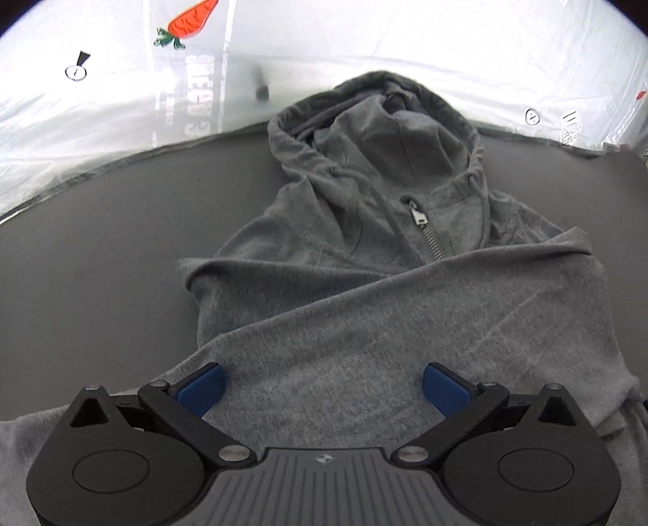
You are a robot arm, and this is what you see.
What distance is the spot at column 91, row 167 from the camera at in cm? Tell me briefly.

Close to 27.5 cm.

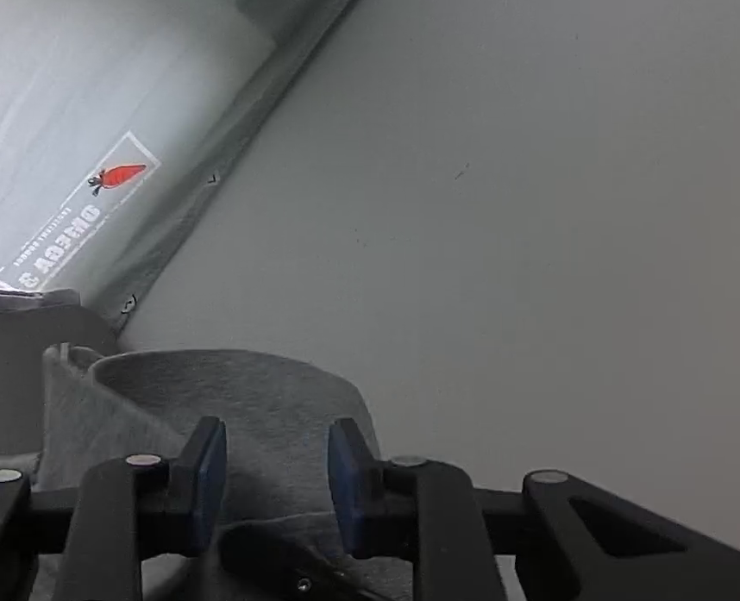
What distance is the spot at column 500, row 429 from the camera at in cm? Tell me briefly.

Close to 48.6 cm.

